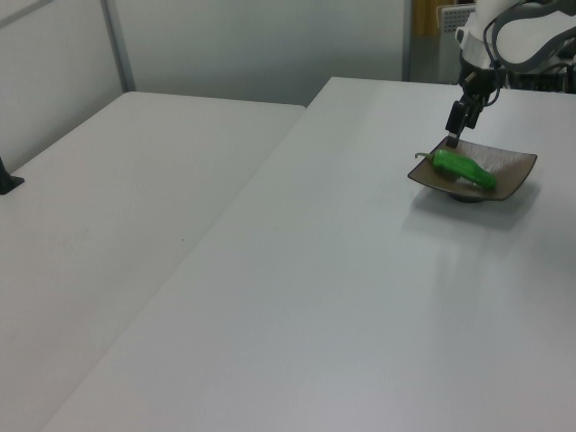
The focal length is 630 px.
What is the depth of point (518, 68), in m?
1.022
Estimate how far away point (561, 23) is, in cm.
94.9
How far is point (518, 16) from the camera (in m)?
0.986
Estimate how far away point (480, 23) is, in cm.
111.1
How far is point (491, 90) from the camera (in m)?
1.189
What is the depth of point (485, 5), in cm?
108.7
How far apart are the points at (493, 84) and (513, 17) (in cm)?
20.1
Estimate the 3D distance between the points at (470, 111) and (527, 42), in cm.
24.7
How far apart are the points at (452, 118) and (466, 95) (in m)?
0.049
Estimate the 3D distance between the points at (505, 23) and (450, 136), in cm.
28.4
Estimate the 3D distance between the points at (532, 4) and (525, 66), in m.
0.098
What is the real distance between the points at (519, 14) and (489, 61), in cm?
15.5
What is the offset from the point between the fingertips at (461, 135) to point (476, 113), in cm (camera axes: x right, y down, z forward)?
3.2, -4.5, 0.1
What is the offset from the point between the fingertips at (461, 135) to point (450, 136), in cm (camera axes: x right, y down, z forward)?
-3.4, 1.1, -5.0
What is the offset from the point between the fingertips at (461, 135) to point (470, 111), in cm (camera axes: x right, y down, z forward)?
-0.2, -3.2, -7.6
